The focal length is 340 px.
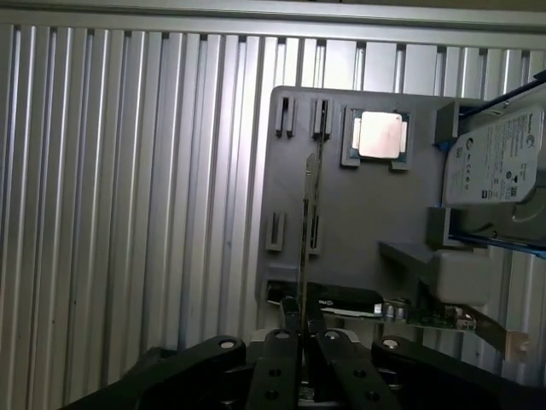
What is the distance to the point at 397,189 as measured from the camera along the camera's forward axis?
320 millimetres

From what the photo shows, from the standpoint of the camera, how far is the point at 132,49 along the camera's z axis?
341 millimetres

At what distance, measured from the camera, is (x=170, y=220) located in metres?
0.340

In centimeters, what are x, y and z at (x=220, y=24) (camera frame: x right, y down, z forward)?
(-5.2, -18.6, 33.7)

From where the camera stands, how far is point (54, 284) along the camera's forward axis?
344mm

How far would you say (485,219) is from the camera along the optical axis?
244 millimetres

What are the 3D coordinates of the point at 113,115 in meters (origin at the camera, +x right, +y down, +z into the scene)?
(-0.163, -0.095, 0.342)

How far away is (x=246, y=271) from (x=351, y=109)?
18.6cm

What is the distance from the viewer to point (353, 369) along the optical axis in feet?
0.278

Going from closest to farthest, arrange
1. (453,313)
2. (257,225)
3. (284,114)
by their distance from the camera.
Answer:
(453,313)
(284,114)
(257,225)

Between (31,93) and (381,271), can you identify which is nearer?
(381,271)

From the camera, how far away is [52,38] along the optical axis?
0.348 meters

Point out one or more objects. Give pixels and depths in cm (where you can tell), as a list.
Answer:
- ram (307, 223)
- grey holder tray (368, 223): 32.2 cm

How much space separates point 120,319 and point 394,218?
0.292m

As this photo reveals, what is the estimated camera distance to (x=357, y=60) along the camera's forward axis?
0.332 m

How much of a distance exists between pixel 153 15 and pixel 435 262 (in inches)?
13.75

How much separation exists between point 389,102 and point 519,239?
17.1 cm

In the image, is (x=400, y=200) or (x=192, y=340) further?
(x=192, y=340)
